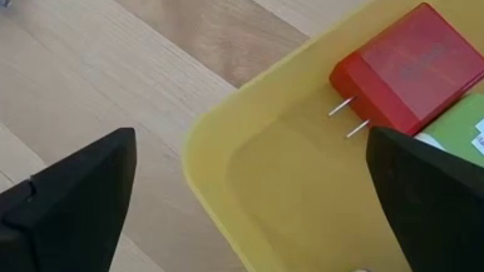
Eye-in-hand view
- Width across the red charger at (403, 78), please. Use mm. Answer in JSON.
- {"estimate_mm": 58}
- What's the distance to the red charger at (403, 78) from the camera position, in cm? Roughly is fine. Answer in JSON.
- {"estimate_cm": 18}
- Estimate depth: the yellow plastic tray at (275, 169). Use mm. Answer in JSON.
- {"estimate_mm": 204}
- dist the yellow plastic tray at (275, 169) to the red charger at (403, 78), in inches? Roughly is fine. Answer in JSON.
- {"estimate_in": 3}
